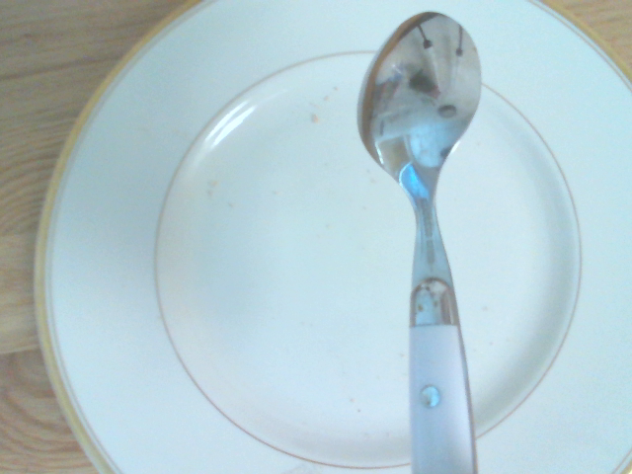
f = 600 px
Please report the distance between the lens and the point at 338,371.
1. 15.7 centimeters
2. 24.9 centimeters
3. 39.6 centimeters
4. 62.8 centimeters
2
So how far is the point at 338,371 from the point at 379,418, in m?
0.025 meters.
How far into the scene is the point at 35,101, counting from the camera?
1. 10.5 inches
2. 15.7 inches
1
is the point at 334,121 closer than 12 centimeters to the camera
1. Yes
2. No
2
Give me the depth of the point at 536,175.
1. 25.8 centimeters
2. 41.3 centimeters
1
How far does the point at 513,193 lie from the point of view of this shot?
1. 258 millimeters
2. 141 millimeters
1
